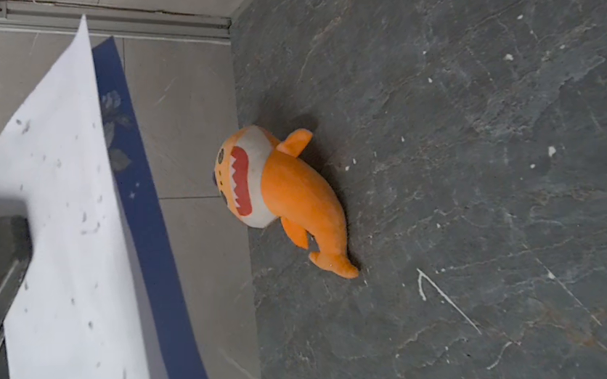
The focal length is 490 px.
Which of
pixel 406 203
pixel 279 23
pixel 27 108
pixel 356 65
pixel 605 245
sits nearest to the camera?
pixel 27 108

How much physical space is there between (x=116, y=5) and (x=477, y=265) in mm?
604

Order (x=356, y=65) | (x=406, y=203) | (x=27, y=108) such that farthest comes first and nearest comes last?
(x=356, y=65)
(x=406, y=203)
(x=27, y=108)

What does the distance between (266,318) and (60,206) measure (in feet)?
2.08

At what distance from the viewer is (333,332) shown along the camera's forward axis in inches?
23.77

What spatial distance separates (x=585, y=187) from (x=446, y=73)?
13.0 centimetres

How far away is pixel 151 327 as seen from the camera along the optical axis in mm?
110

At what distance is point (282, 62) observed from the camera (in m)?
0.67

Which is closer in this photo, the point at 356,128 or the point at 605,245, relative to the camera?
the point at 605,245

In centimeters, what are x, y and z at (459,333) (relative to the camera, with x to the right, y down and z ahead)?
(11.6, 10.5, 45.8)

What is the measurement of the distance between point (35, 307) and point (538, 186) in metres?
0.35

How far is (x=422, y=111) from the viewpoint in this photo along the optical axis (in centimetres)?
47.1

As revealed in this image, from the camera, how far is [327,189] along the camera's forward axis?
1.839ft

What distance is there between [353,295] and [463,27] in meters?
0.28

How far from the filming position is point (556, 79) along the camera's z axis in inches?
14.73

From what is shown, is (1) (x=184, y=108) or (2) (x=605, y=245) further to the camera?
(1) (x=184, y=108)

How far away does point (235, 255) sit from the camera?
2.683ft

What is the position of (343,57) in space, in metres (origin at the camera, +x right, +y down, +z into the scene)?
(0.039, -0.137, 0.555)

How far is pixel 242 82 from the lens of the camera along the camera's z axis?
2.515 ft

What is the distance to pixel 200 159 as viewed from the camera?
0.81 metres

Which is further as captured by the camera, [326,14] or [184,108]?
[184,108]

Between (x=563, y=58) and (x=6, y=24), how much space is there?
0.69 metres

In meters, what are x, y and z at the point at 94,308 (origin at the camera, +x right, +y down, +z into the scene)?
(-0.054, 0.029, 0.121)
